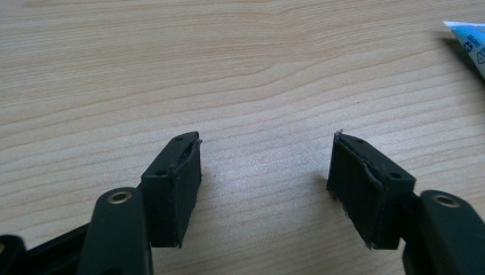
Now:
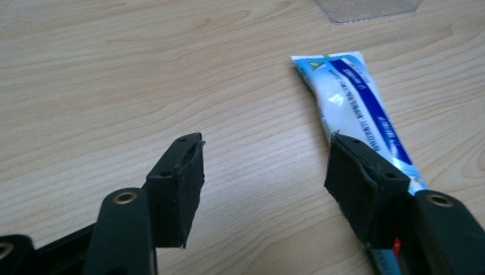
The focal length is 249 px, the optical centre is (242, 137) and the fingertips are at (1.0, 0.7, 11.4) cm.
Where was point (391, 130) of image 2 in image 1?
out of view
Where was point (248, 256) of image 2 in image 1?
out of view
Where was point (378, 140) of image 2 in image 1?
out of view
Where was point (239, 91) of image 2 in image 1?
[369, 60]
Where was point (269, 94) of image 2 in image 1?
[412, 69]
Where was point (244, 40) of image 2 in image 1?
[367, 0]
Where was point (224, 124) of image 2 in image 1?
[353, 100]
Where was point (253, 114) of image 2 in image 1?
[392, 91]
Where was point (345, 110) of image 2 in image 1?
out of view
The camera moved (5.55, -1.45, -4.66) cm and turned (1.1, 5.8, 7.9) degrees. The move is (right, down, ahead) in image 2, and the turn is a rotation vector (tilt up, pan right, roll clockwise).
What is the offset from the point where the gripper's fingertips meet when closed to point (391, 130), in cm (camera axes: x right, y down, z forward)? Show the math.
Same point in image 1: out of view, so can't triangulate
Depth by eye ≈ 14.3 cm
Right of the camera = (x - centre x) × depth / focal length = (391 - 242) × 14.3 / 249 = 8.6 cm
Down from the camera = (y - centre y) × depth / focal length = (130 - 137) × 14.3 / 249 = -0.4 cm
From the fingertips = (right, down, depth) - fingertips = (8.6, -0.4, 14.3) - (1.0, 0.7, 11.4) = (7.6, -1.1, 2.9) cm
Between the fingers? no
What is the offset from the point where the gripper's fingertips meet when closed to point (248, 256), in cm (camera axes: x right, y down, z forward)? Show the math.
Same point in image 1: out of view, so can't triangulate
Depth by eye ≈ 13.8 cm
Right of the camera = (x - centre x) × depth / focal length = (248 - 242) × 13.8 / 249 = 0.3 cm
Down from the camera = (y - centre y) × depth / focal length = (256 - 137) × 13.8 / 249 = 6.6 cm
From the fingertips = (right, down, depth) - fingertips = (0.3, 6.6, 13.8) - (1.0, 0.7, 11.4) = (-0.7, 5.9, 2.4) cm
Between the fingers? no
